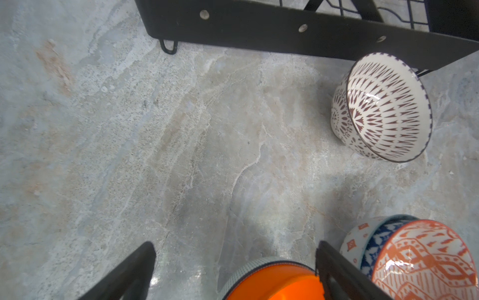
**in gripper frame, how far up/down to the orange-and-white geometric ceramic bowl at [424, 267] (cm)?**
9.4 centimeters down

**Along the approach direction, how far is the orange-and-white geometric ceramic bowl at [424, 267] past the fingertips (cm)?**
4.6 centimeters

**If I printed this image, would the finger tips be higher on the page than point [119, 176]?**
No

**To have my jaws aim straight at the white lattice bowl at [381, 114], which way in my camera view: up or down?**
Up

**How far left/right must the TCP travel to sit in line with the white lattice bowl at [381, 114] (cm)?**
19.6 centimeters to the right

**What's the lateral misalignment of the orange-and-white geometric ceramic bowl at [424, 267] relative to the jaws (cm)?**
20.5 centimeters to the right

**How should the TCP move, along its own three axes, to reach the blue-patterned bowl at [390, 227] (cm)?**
14.2 centimeters to the right, 3.7 centimeters down and 4.5 centimeters forward

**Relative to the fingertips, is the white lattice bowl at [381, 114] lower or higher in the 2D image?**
Higher

